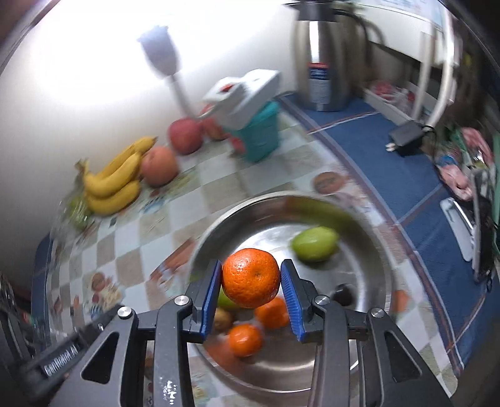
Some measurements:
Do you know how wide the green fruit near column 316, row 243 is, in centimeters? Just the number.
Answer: 5.0
